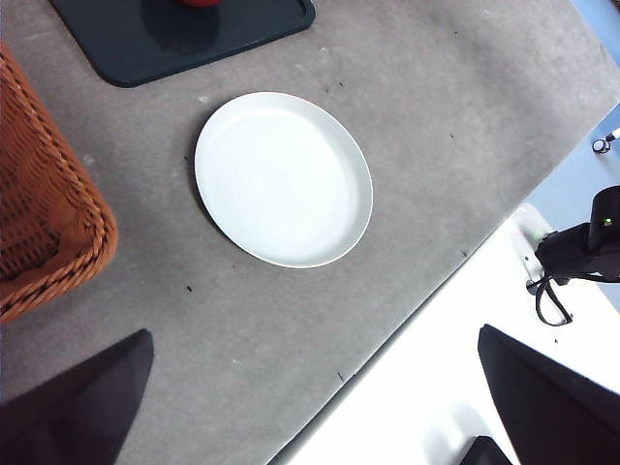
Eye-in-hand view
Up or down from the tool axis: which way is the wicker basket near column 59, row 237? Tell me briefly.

Move down.

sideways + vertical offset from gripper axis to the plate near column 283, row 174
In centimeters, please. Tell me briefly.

You'd move 3.6cm to the left and 3.0cm down.

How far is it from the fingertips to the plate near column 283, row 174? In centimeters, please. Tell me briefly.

Something like 33.8cm.

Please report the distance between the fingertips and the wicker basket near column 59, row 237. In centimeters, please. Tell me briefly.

Looks like 29.2cm.

